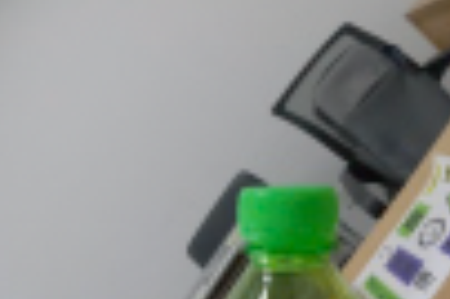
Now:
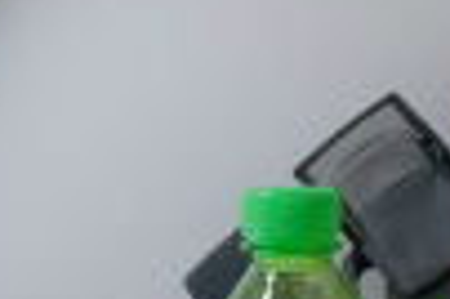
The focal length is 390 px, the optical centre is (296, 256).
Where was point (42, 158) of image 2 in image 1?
[23, 174]
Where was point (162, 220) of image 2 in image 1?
[152, 205]
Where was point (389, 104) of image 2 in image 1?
[345, 33]
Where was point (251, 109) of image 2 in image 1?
[217, 79]
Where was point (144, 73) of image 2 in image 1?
[109, 69]
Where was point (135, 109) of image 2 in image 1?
[106, 104]
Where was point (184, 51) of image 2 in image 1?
[143, 41]
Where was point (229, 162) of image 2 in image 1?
[206, 133]
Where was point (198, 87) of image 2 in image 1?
[162, 70]
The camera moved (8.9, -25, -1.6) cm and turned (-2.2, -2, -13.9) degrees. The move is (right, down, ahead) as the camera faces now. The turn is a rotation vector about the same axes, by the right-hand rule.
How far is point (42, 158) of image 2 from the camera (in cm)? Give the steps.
Match in image 1: (23, 174)
Lens distortion: too large to triangulate
Estimated depth ≈ 136.6 cm
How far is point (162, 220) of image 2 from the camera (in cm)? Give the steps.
Match in image 1: (152, 205)
Lens distortion: too large to triangulate
Estimated depth ≈ 153.6 cm
